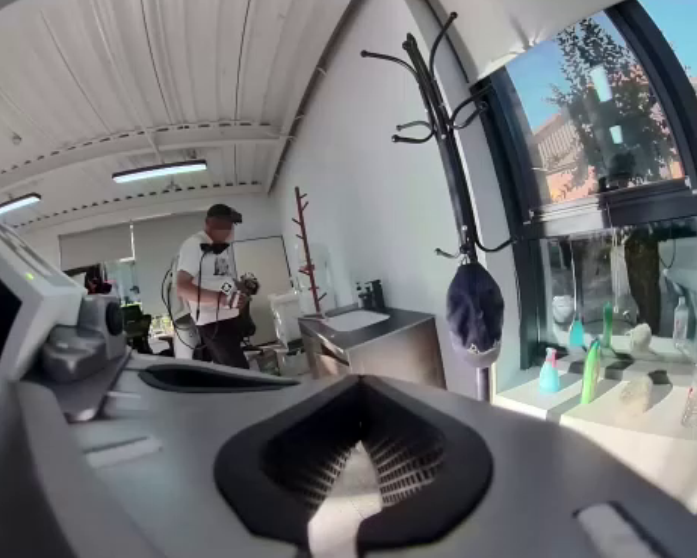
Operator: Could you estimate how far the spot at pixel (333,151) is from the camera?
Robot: 1.57 meters.
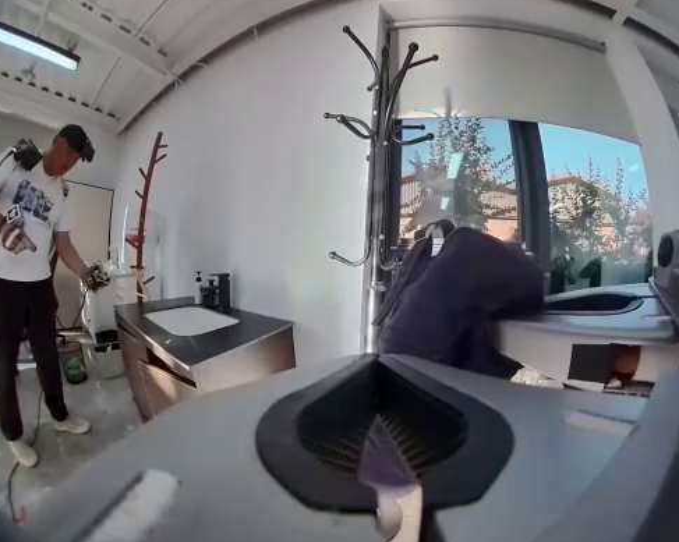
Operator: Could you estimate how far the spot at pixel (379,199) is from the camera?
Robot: 0.46 meters.
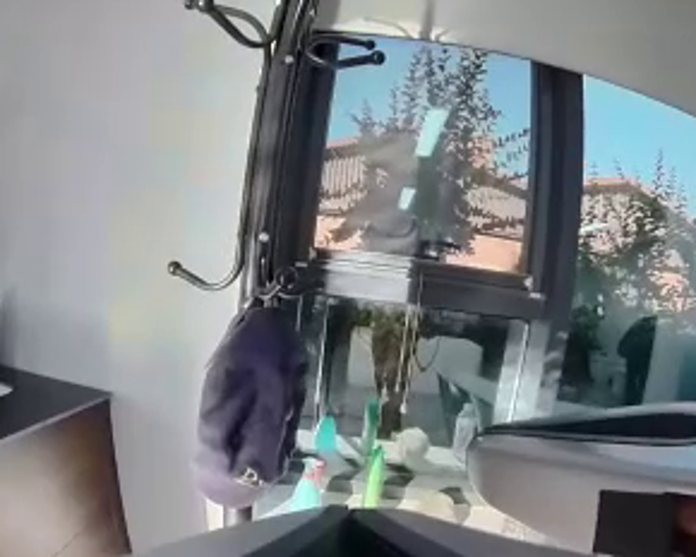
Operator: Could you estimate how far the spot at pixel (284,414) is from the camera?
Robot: 0.33 meters.
